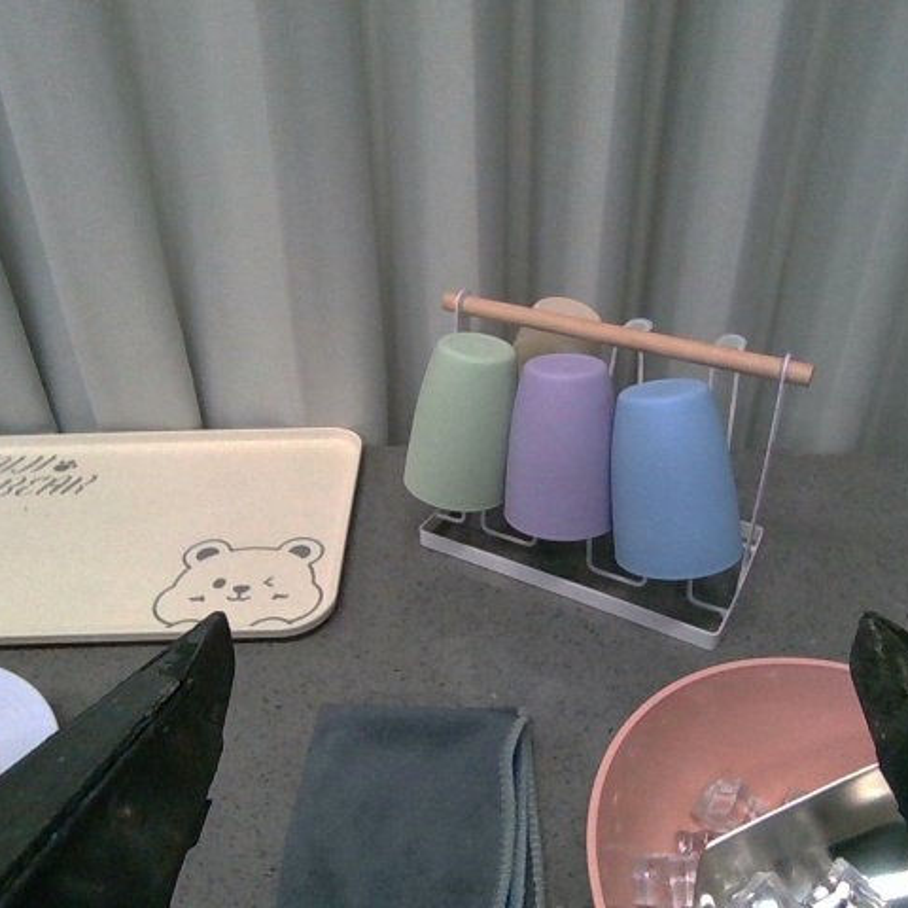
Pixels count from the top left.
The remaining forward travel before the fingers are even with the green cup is 0.37 m.
